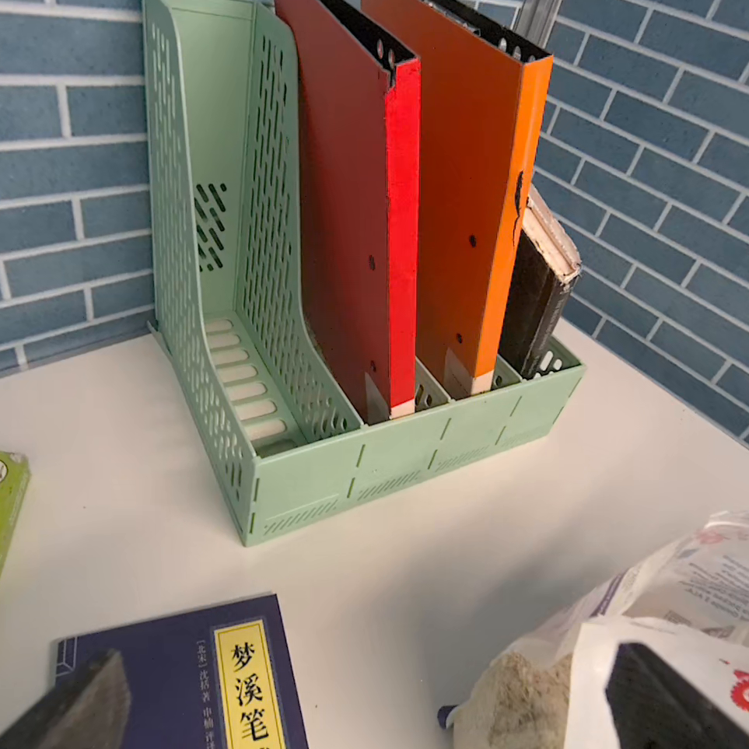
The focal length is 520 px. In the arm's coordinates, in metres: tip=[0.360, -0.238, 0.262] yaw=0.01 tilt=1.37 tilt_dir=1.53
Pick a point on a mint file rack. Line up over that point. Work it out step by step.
Mint file rack: at (299, 462)
Where the gripper would land: below the picture
Gap right in the picture ≈ -0.008 m
Gap up in the picture ≈ 0.185 m
Picture right, in the arm's axes = (cos(yaw), sin(yaw)) = (cos(0.01), sin(0.01)) = (1.000, 0.010)
Picture up, in the arm's axes = (-sin(yaw), cos(yaw)) = (-0.010, 1.000)
Move = gap right × picture right + gap up × picture up = -0.008 × (1.000, 0.010) + 0.185 × (-0.010, 1.000) = (-0.010, 0.185) m
New position = tip + move = (0.360, -0.238) + (-0.010, 0.185) = (0.350, -0.053) m
Distance to move = √((-0.010)² + 0.185²) = 0.185 m
Already lined up (within 0.02 m)? 0.185 ≥ 0.02, so no
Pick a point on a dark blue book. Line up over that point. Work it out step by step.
Dark blue book: at (216, 730)
Where the gripper would land: below the picture
Gap right in the picture ≈ -0.032 m
Gap up in the picture ≈ 0.063 m
Picture right, in the arm's axes = (cos(yaw), sin(yaw)) = (cos(0.01), sin(0.01)) = (1.000, 0.010)
Picture up, in the arm's axes = (-sin(yaw), cos(yaw)) = (-0.010, 1.000)
Move = gap right × picture right + gap up × picture up = -0.032 × (1.000, 0.010) + 0.063 × (-0.010, 1.000) = (-0.033, 0.063) m
New position = tip + move = (0.360, -0.238) + (-0.033, 0.063) = (0.327, -0.175) m
Distance to move = √((-0.033)² + 0.063²) = 0.071 m
Already lined up (within 0.02 m)? 0.071 ≥ 0.02, so no
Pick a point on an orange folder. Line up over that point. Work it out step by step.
Orange folder: at (486, 73)
Where the gripper would land: below the picture
Gap right in the picture ≈ 0.058 m
Gap up in the picture ≈ 0.273 m
Picture right, in the arm's axes = (cos(yaw), sin(yaw)) = (cos(0.01), sin(0.01)) = (1.000, 0.010)
Picture up, in the arm's axes = (-sin(yaw), cos(yaw)) = (-0.010, 1.000)
Move = gap right × picture right + gap up × picture up = 0.058 × (1.000, 0.010) + 0.273 × (-0.010, 1.000) = (0.055, 0.274) m
New position = tip + move = (0.360, -0.238) + (0.055, 0.274) = (0.415, 0.036) m
Distance to move = √(0.055² + 0.274²) = 0.279 m
Already lined up (within 0.02 m)? 0.279 ≥ 0.02, so no
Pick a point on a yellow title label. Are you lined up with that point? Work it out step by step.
Yellow title label: at (242, 652)
Where the gripper would land: below the picture
Gap right in the picture ≈ -0.026 m
Gap up in the picture ≈ 0.102 m
Picture right, in the arm's axes = (cos(yaw), sin(yaw)) = (cos(0.01), sin(0.01)) = (1.000, 0.010)
Picture up, in the arm's axes = (-sin(yaw), cos(yaw)) = (-0.010, 1.000)
Move = gap right × picture right + gap up × picture up = -0.026 × (1.000, 0.010) + 0.102 × (-0.010, 1.000) = (-0.027, 0.102) m
New position = tip + move = (0.360, -0.238) + (-0.027, 0.102) = (0.333, -0.136) m
Distance to move = √((-0.027)² + 0.102²) = 0.106 m
Lined up (within 0.02 m)? 0.106 ≥ 0.02, so no
